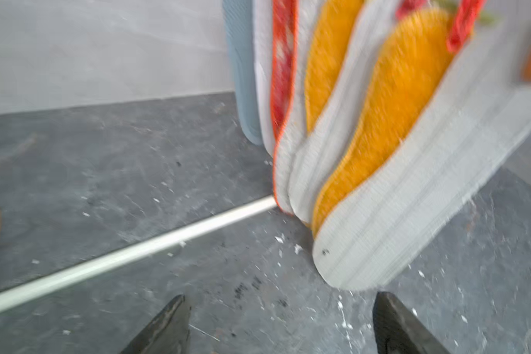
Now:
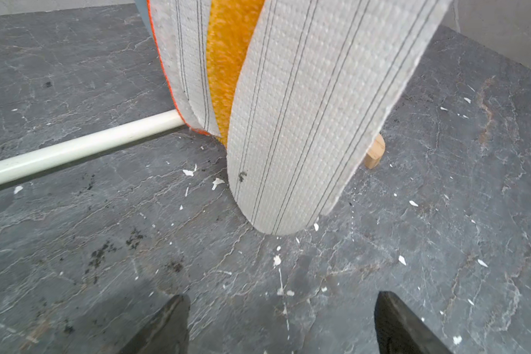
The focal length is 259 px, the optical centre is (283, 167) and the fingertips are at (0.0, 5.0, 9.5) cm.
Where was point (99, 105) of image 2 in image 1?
[214, 183]
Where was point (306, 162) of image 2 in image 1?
[382, 245]
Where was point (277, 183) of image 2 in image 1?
[354, 257]
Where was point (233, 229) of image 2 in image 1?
[312, 282]
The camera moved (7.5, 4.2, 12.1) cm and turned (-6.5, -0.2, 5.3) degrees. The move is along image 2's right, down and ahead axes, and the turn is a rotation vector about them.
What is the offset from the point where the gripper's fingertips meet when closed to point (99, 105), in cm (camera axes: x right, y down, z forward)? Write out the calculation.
Match in image 1: (214, 183)
Lens distortion: small
Corrected for the turn = (214, 183) rotated by (6.5, 0.2, -5.3) degrees = (216, 160)
Disparity in x = 216 − 99 = 117 px
Pixels from centre = 216 − 283 = -67 px
Depth = (focal length × move right − pixels from centre × move ahead) / disparity = (259 × 7.5 − (-67) × 12.1) / 117 = (1942.5 − (-810.7)) / 117 = 2753.2 / 117 = 23.5 cm
Right of the camera ≈ -16.7 cm
Down from the camera ≈ -5.2 cm
From the fingertips = (right, down, depth) − fingertips = (-16.7, -5.2, 23.5) − (0.0, 5.0, 9.5) = (-16.7, -10.2, 14.0) cm
Between the fingers? no
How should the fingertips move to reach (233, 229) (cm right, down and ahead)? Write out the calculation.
Match in image 1: (312, 282)
Lens distortion: small
Corrected for the turn = (312, 282) rotated by (6.5, 0.2, -5.3) degrees = (320, 245)
Disparity in x = 320 − 233 = 87 px
Pixels from centre = 320 − 283 = 37 px
Depth = (focal length × move right − pixels from centre × move ahead) / disparity = (259 × 7.5 − 37 × 12.1) / 87 = (1942.5 − 447.7) / 87 = 1494.8 / 87 = 17.2 cm
Right of the camera ≈ -3.3 cm
Down from the camera ≈ 3.8 cm
From the fingertips = (right, down, depth) − fingertips = (-3.3, 3.8, 17.2) − (0.0, 5.0, 9.5) = (-3.3, -1.2, 7.7) cm
Between the fingers? no
